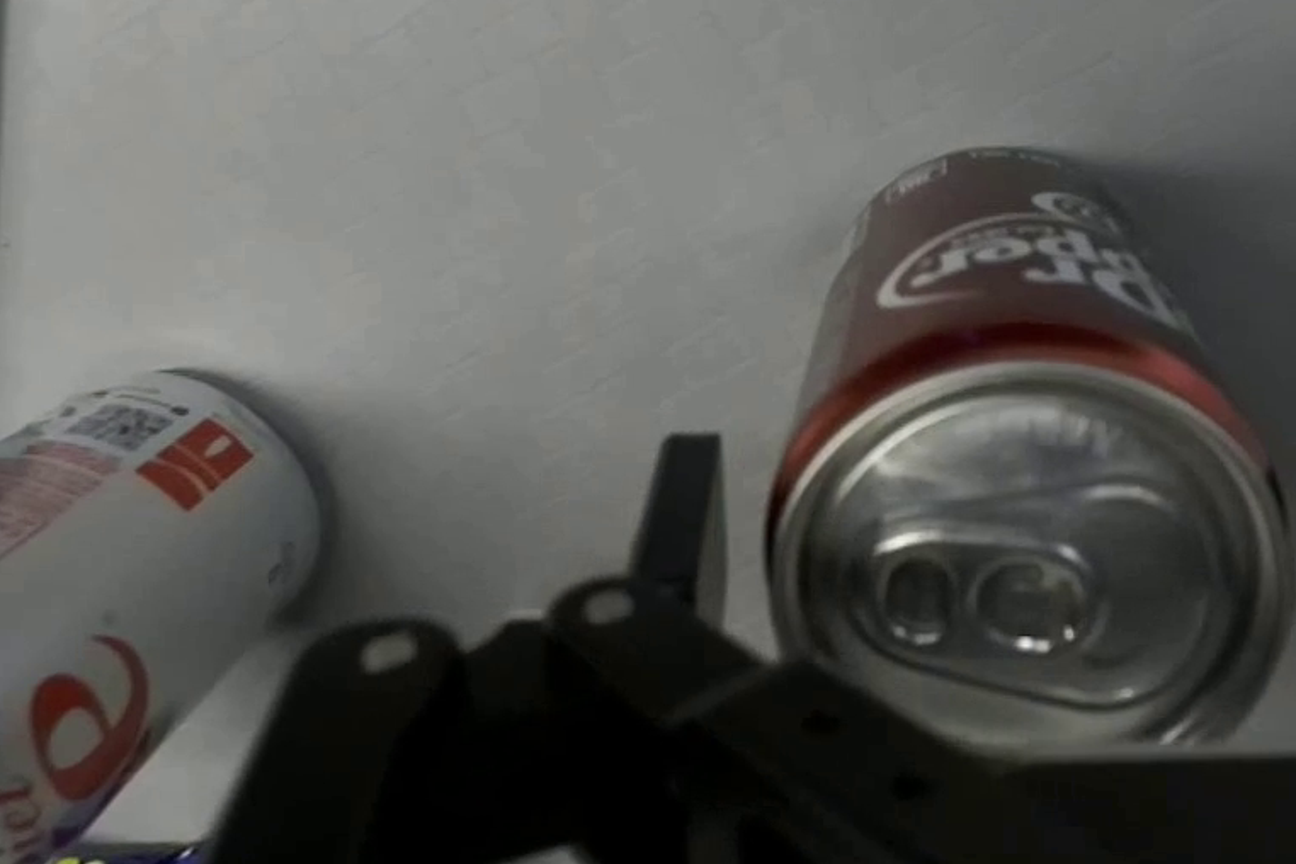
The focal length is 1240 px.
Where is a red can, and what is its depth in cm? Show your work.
Position in the image: (1026, 446)
Endpoints: (786, 445), (1262, 445)
Size in pixels = 1262 - 786 = 476 px
Real size ≈ 4.9 cm
Distance = focal length * real size / size in pixels = 1240 * 4.9 / 476 = 12.8 cm
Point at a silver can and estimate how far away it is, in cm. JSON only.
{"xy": [50, 589], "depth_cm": 18.4}
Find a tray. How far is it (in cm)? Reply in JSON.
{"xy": [490, 165], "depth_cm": 22.7}
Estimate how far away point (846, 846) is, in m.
0.079
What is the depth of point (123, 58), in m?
0.226
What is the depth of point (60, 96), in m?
0.229
